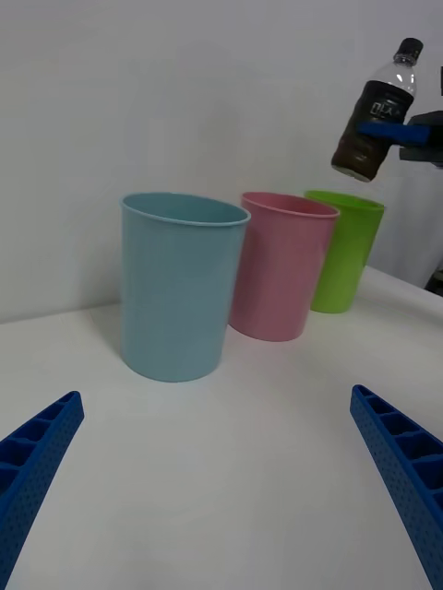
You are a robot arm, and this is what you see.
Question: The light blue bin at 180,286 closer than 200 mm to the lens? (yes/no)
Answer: No

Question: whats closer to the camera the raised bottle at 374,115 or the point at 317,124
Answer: raised bottle at 374,115

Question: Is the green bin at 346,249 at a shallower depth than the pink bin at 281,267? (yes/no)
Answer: No

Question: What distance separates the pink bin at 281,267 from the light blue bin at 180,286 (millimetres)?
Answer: 179

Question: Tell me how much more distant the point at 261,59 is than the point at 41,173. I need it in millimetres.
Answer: 117

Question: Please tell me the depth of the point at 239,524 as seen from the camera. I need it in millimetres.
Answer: 310

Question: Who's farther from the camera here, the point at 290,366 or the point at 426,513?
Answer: point at 290,366

